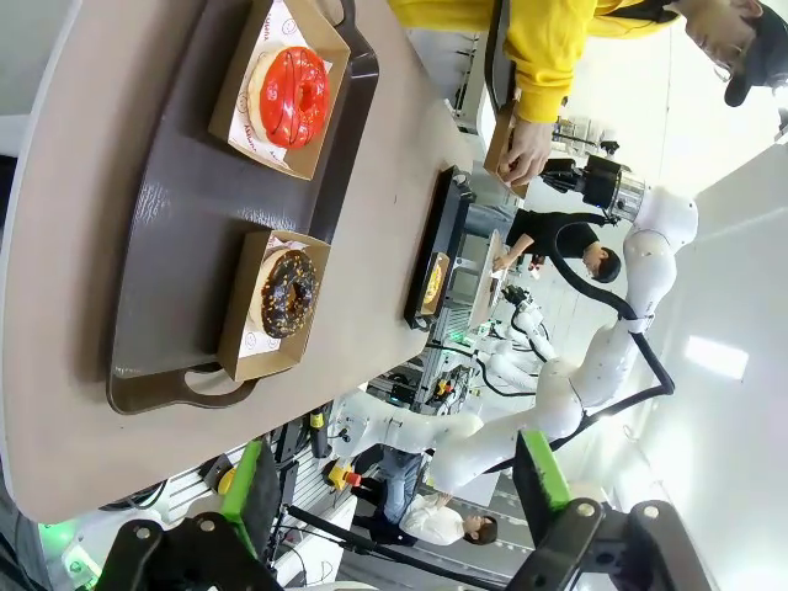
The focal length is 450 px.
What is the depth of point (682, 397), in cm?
310.1
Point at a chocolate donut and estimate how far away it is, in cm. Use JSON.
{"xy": [291, 283], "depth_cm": 43.8}
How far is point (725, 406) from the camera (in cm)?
239.0
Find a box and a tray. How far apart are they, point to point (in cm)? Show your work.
Box: pixel (272, 362), depth ≈ 46.9 cm
Tray: pixel (441, 221), depth ≈ 96.1 cm
Difference across the image ≈ 33.8 cm
Depth difference = 96.1 - 46.9 = 49.2 cm
Distance = √(difference across the image² + depth difference²) = √(33.8² + 49.2²) = 59.7 cm
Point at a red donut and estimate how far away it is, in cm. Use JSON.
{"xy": [288, 83], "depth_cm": 33.0}
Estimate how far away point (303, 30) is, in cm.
36.0
